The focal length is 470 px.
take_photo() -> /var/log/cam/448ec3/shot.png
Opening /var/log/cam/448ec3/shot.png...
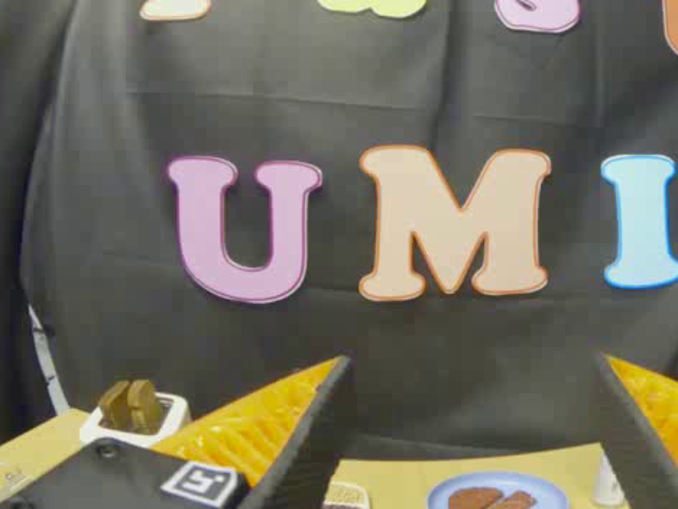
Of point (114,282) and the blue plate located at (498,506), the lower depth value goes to the blue plate located at (498,506).
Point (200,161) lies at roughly 944 millimeters from the camera.
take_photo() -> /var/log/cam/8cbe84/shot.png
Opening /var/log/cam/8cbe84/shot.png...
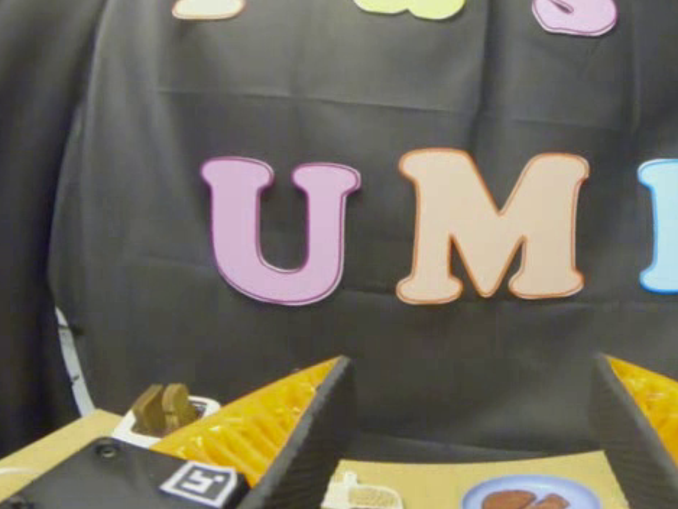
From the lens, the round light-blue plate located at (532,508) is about 578 millimeters away.
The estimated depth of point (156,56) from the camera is 945 millimeters.
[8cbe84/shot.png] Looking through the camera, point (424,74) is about 877 millimeters away.
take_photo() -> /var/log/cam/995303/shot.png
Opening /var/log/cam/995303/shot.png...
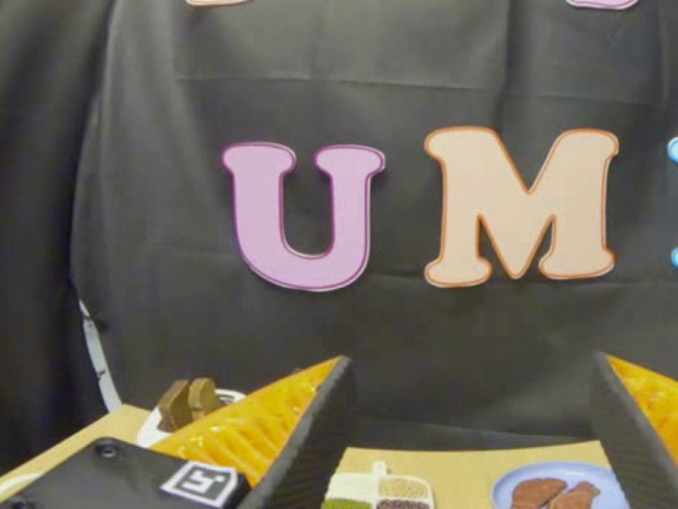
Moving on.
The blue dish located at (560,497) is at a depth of 558 millimeters.
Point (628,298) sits 780 millimeters from the camera.
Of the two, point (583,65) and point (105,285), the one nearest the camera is point (583,65).
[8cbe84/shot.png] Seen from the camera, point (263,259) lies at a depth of 951 millimeters.
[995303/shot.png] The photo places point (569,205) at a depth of 795 millimeters.
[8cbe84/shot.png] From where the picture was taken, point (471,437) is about 904 millimeters away.
